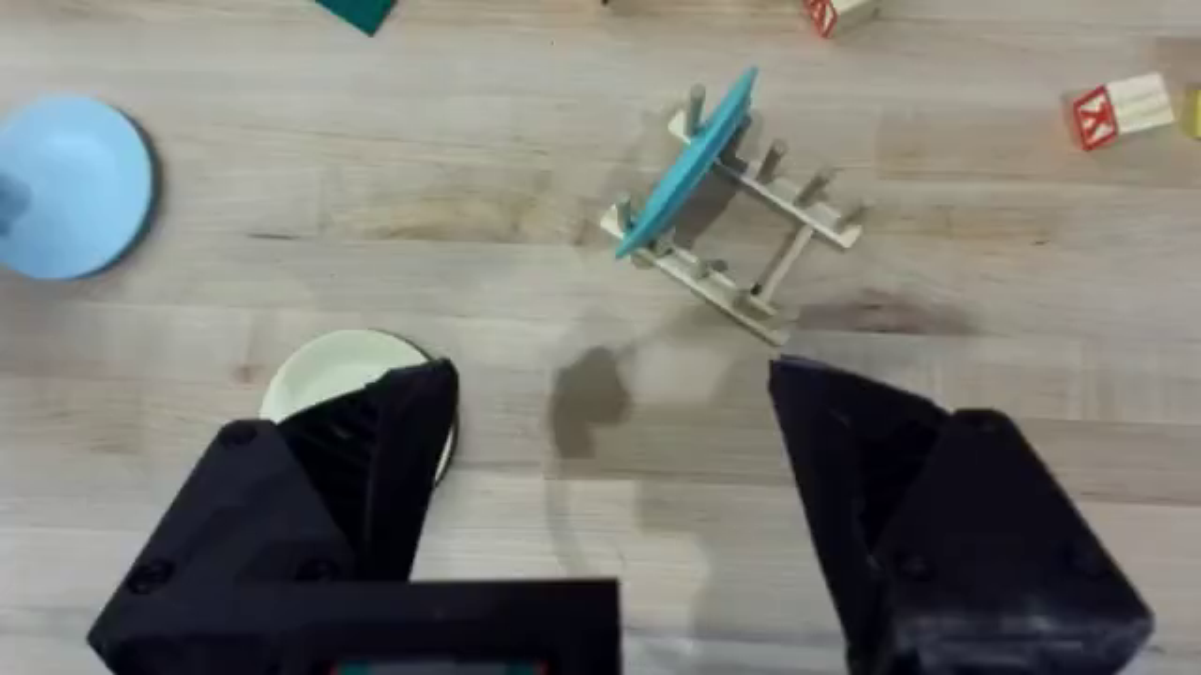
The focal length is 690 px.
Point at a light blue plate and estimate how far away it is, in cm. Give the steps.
Pixel: (77, 169)
Endpoints: (76, 98), (76, 276)
Size in the image = 276 - 98 = 178 px
True size ≈ 11.3 cm
Depth = focal length * true size / size in the image = 690 * 11.3 / 178 = 43.8 cm
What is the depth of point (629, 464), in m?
0.399
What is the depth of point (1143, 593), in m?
0.381
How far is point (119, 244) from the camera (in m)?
0.418
